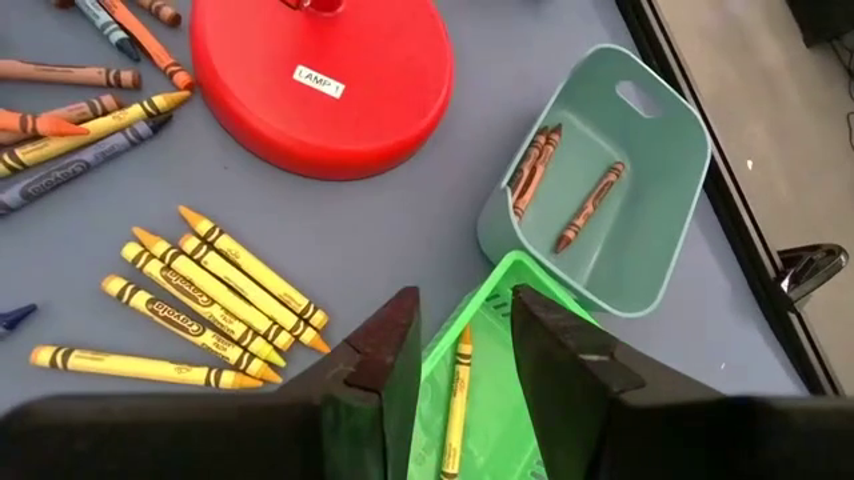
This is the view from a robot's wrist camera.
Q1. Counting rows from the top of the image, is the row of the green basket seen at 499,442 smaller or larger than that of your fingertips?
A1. The row number is larger for the green basket seen at 499,442.

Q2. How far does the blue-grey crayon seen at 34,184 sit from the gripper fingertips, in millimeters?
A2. roughly 210mm

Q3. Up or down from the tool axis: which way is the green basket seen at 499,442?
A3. You'd move down.

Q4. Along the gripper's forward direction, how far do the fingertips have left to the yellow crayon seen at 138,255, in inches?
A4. Roughly 3.5in ahead of the tips.

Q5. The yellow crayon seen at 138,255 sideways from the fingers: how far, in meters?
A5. Just about 0.146m to the left.

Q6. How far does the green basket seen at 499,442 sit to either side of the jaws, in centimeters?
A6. 2.9cm to the right, more or less.

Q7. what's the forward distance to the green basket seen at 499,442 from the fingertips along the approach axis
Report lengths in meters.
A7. Looks like 0.093m.

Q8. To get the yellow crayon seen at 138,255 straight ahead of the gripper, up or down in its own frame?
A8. Move the gripper down.

